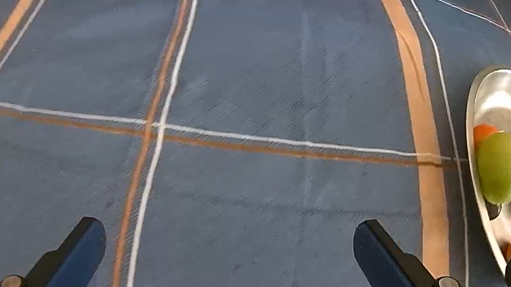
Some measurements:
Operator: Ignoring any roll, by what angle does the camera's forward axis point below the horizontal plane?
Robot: About 65 degrees
